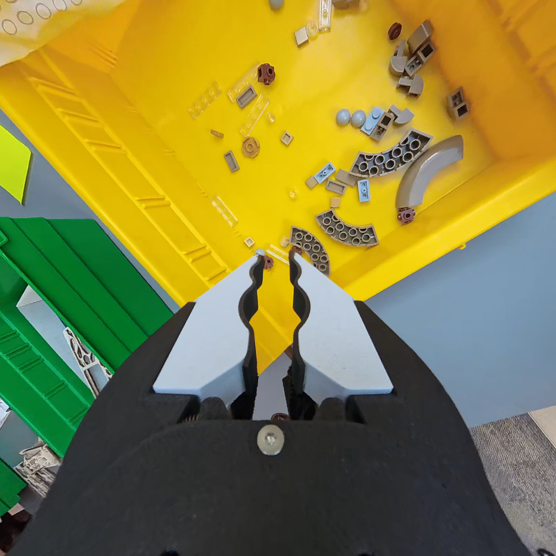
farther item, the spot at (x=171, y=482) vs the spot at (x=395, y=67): spot at (x=395, y=67)
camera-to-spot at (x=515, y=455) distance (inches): 38.8
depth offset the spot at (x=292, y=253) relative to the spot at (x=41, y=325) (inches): -7.5
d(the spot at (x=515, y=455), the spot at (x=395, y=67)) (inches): 60.3
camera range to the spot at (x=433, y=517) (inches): 1.6
